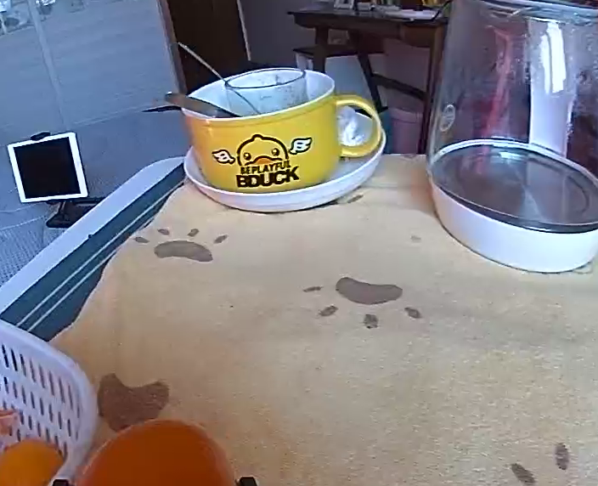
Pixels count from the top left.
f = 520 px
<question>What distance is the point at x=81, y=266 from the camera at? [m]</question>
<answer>0.407 m</answer>
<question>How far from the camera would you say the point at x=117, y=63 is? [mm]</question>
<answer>3291 mm</answer>
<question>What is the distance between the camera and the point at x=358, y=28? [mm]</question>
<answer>2340 mm</answer>
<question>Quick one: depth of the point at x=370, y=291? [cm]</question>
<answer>32.8 cm</answer>
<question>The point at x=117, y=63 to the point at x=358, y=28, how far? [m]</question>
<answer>1.767 m</answer>
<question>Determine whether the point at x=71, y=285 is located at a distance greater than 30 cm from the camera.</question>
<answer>Yes</answer>
